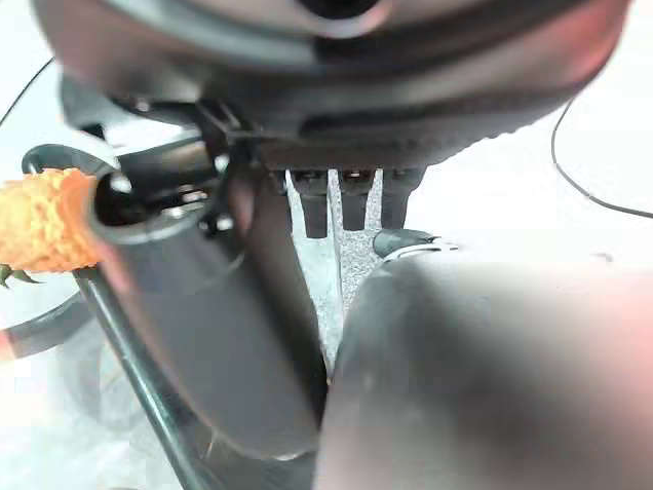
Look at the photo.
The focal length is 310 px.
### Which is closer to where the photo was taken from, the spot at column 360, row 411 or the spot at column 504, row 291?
That's the spot at column 360, row 411.

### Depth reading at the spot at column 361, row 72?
Roughly 45 mm.

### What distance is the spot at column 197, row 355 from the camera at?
Roughly 58 mm from the viewpoint.

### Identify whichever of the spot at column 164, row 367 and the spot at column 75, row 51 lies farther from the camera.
I think the spot at column 164, row 367.

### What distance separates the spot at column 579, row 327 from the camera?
The spot at column 579, row 327 sits about 77 mm away.

